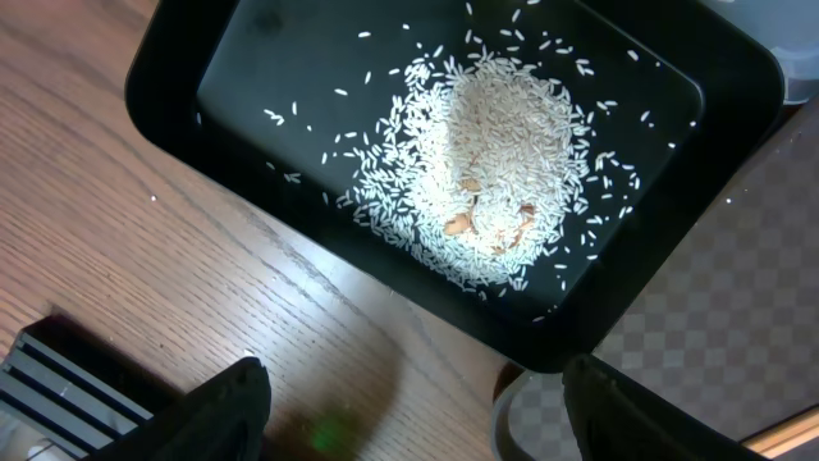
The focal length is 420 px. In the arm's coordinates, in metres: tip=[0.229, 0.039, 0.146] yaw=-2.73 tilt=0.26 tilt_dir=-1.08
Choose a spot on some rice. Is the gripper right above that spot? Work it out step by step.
Rice: at (493, 168)
Going straight down, the gripper lands at: (416, 238)
Error right in the image ~ 0.043 m
Error up in the image ~ 0.043 m
Image right, in the arm's axes = (cos(yaw), sin(yaw)) = (cos(-2.73), sin(-2.73)) = (-0.916, -0.400)
Image up, in the arm's axes = (-sin(yaw), cos(yaw)) = (0.400, -0.916)
Move = error right * image right + error up * image up = 0.043 * (-0.916, -0.400) + 0.043 * (0.400, -0.916) = (-0.022, -0.057) m
Goal = tip + move = (0.229, 0.039) + (-0.022, -0.057) = (0.207, -0.018) m
Length of the move = sqrt((-0.022)**2 + (-0.057)**2) = 0.061 m
Lined up (within 0.02 m)? 0.061 >= 0.02, so no
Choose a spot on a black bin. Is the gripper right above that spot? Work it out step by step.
Black bin: at (257, 77)
Going straight down, the gripper lands at: (416, 238)
Error right in the image ~ -0.091 m
Error up in the image ~ 0.091 m
Image right, in the arm's axes = (cos(yaw), sin(yaw)) = (cos(-2.73), sin(-2.73)) = (-0.916, -0.400)
Image up, in the arm's axes = (-sin(yaw), cos(yaw)) = (0.400, -0.916)
Move = error right * image right + error up * image up = -0.091 * (-0.916, -0.400) + 0.091 * (0.400, -0.916) = (0.120, -0.047) m
Goal = tip + move = (0.229, 0.039) + (0.120, -0.047) = (0.349, -0.008) m
Length of the move = sqrt(0.120**2 + (-0.047)**2) = 0.129 m
Lined up (within 0.02 m)? 0.129 >= 0.02, so no
